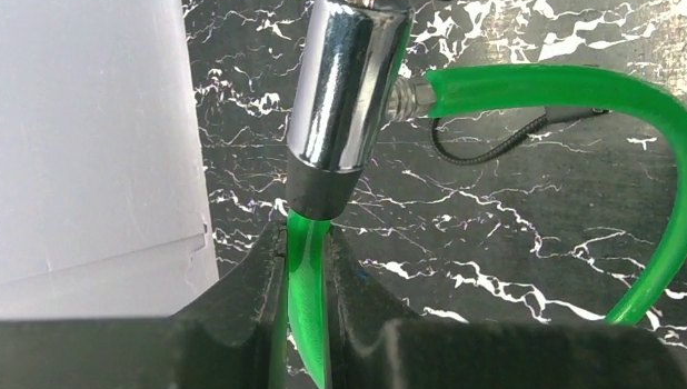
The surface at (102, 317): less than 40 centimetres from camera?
No
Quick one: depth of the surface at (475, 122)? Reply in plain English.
I'd say 39.9 centimetres.
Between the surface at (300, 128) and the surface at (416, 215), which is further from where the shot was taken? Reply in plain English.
Looks like the surface at (416, 215).
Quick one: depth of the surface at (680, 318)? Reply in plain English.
32.6 centimetres.
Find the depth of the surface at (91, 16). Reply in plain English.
Depth: 61.3 centimetres.
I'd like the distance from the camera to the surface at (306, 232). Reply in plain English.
It's about 13.0 centimetres away.
